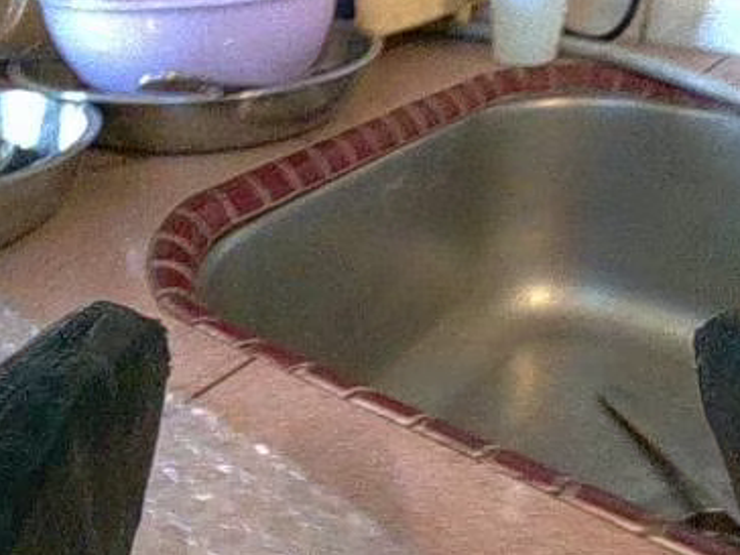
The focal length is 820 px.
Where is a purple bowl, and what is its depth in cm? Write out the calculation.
Pixel: (236, 21)
Endpoints: (49, 30), (331, 15)
Apparent span = √((331 − 49)² + (30 − 15)²) = 282 px
Physical span ≈ 12.6 cm
Depth = focal length × physical span ÷ apparent span = 820 × 12.6 ÷ 282 = 36.6 cm
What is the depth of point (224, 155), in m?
0.357
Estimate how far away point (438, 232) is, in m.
0.441
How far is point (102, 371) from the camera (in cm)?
7.6
